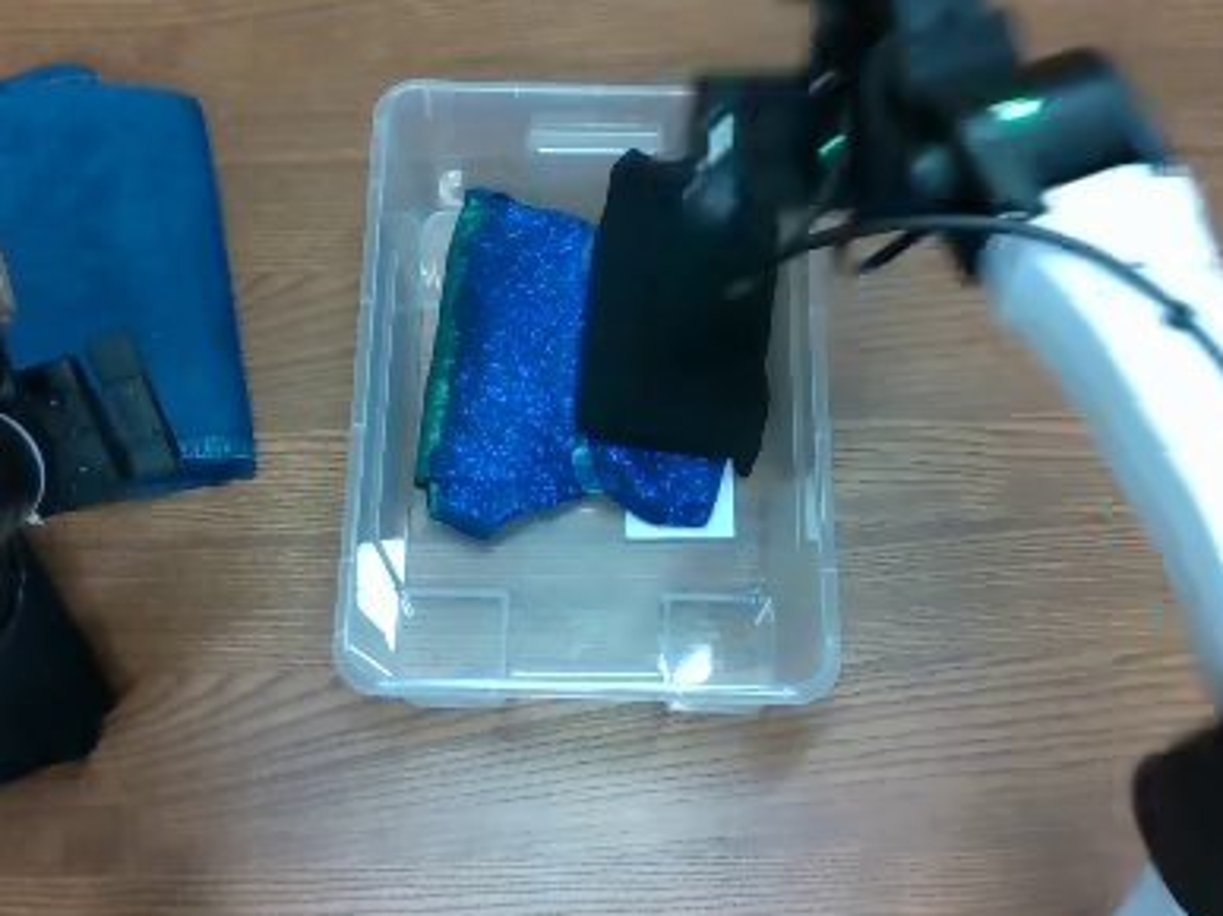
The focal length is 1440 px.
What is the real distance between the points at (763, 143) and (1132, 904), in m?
0.373
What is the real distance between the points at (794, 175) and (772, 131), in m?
0.024
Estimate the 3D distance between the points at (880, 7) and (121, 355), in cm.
36.1
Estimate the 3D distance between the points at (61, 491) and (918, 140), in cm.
39.3
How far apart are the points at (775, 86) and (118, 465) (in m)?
0.349
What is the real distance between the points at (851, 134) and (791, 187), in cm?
6.7
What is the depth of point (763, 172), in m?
0.685
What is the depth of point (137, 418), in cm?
65.6
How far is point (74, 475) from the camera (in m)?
0.641
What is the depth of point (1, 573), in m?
0.523
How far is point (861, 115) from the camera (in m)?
0.622
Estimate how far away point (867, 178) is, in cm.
62.0
